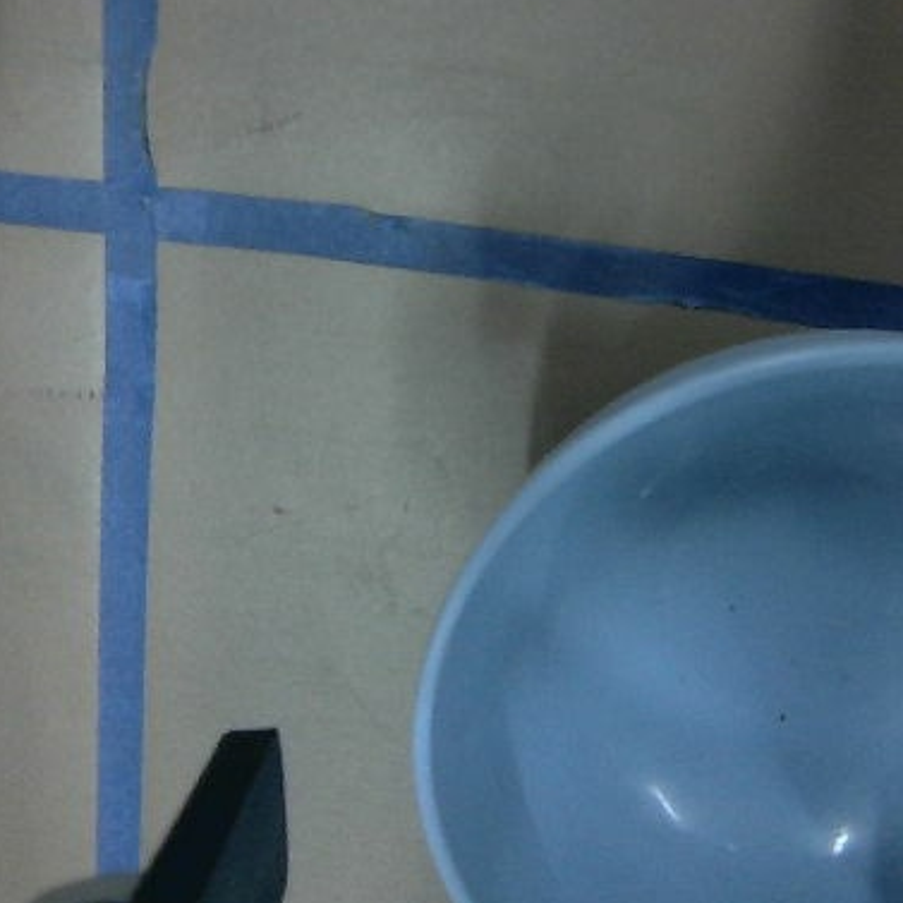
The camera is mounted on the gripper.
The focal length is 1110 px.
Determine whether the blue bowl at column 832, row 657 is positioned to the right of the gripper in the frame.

Yep

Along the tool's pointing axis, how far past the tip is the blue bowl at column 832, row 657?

5.1 cm

